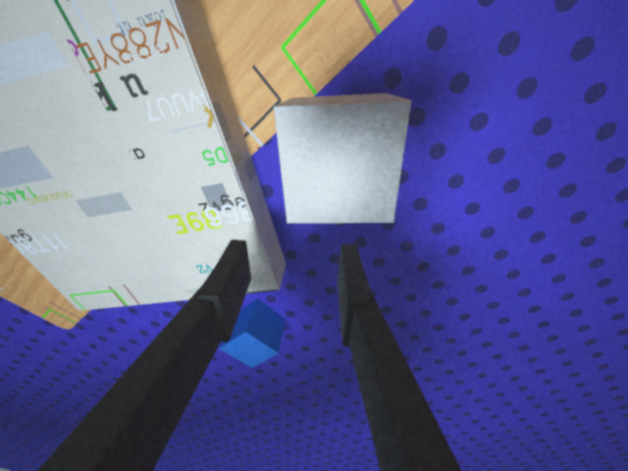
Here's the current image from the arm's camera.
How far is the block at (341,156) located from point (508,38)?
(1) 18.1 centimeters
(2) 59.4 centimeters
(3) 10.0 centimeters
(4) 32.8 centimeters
3
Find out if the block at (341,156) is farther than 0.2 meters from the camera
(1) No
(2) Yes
1
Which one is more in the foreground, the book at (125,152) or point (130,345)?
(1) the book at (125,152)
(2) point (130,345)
1
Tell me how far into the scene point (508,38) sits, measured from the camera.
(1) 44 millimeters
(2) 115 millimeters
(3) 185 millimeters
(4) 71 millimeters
2
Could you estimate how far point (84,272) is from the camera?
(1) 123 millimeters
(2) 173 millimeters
2
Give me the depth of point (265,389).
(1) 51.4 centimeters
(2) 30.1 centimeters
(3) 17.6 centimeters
2
